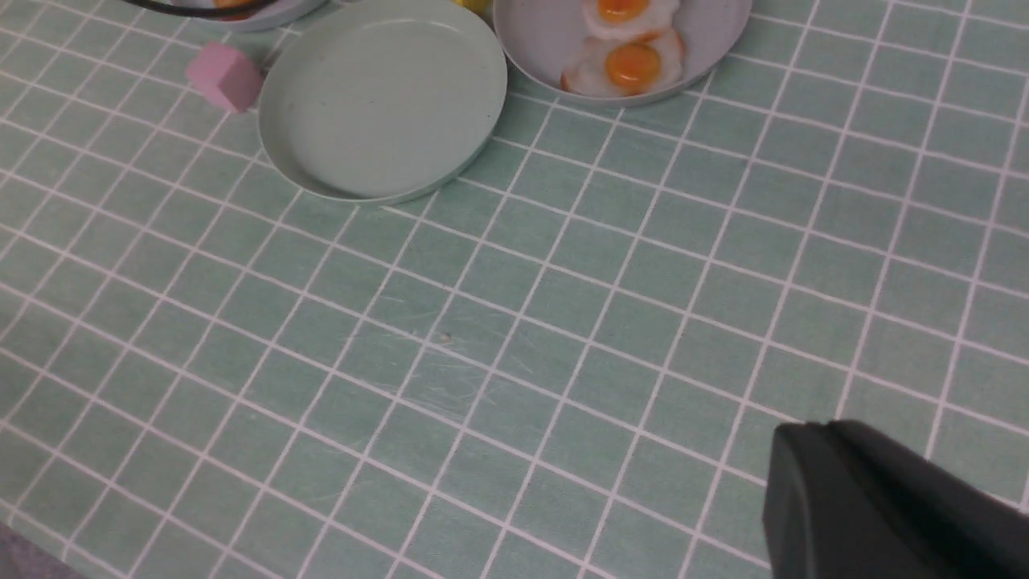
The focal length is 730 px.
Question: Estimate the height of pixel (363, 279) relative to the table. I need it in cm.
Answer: Its height is 0.0 cm.

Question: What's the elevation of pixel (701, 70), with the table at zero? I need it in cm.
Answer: Its height is 1.8 cm.

